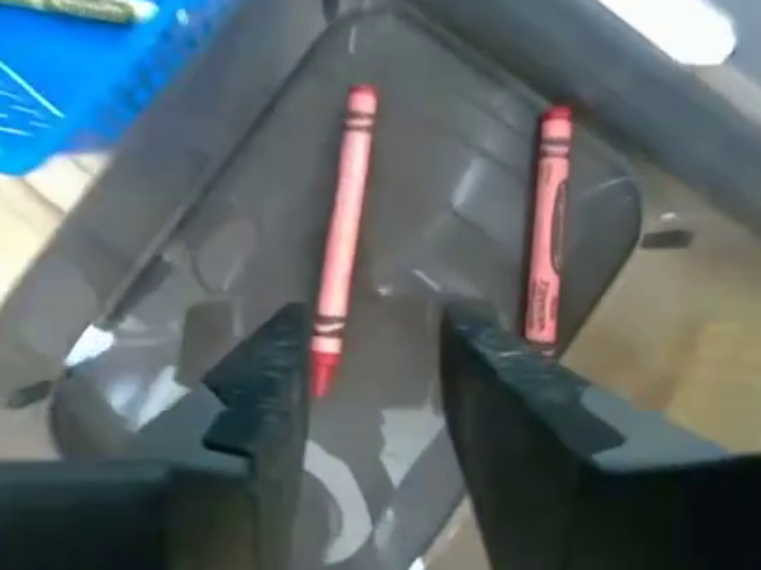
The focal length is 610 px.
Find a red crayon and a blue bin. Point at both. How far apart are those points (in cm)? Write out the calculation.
Red crayon: at (361, 101), depth ≈ 18.9 cm
Blue bin: at (34, 80), depth ≈ 18.9 cm
Offset across the image ≈ 10.3 cm
Depth offset = 18.9 − 18.9 = 0.0 cm
Distance = √(offset across the image² + depth offset²) = √(10.3² + 0.0²) = 10.3 cm
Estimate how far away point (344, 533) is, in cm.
18.2
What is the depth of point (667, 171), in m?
0.179
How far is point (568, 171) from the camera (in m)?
0.188
